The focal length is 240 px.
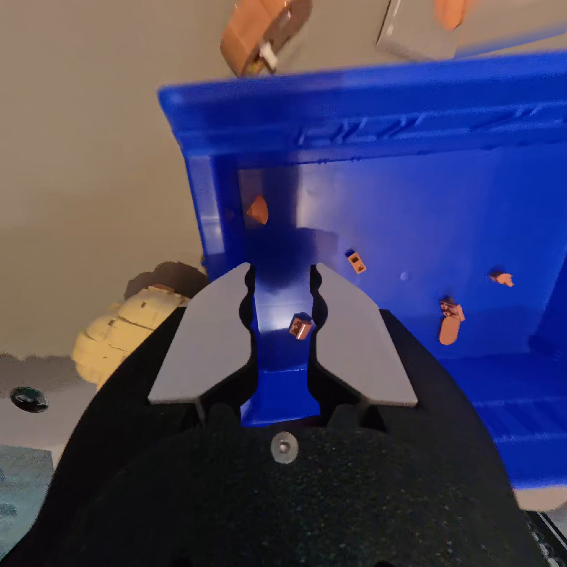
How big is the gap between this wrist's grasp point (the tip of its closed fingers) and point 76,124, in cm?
16.7

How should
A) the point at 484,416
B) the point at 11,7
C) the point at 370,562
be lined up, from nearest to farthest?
the point at 370,562 → the point at 11,7 → the point at 484,416

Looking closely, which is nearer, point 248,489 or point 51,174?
point 248,489

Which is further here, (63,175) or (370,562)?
(63,175)

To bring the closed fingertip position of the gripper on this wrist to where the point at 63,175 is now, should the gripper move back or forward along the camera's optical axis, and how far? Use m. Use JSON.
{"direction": "forward", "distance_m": 0.024}

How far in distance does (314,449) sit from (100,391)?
0.057 metres

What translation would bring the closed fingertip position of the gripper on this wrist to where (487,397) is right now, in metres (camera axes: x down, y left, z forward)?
(0.104, -0.169, 0.054)

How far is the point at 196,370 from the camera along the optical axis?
2.72 inches

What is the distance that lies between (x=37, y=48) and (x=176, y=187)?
0.104 meters

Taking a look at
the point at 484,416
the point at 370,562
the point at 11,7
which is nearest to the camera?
the point at 370,562

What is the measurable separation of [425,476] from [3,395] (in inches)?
14.71

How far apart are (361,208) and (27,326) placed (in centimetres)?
30.4

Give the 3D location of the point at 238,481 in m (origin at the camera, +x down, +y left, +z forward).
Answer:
(0.037, 0.009, 0.045)

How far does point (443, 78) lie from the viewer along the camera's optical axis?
71 millimetres

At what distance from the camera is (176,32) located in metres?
0.142

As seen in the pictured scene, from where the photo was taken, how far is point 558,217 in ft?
0.612

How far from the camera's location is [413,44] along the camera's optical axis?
0.476 ft

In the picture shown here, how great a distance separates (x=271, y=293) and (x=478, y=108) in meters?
0.161

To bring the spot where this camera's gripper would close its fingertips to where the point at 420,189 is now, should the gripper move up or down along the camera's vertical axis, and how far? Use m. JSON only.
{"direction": "up", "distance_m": 0.060}

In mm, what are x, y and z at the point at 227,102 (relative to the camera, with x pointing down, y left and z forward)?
(-56, 18, 74)

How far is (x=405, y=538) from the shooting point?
3.9cm

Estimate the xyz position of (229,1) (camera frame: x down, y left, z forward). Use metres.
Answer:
(-0.163, 0.031, 0.137)

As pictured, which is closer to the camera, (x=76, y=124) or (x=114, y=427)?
(x=114, y=427)

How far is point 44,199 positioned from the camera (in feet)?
0.570

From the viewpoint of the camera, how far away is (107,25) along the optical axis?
5.49 inches

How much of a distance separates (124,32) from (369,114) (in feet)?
0.525

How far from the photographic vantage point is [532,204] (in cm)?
18.2
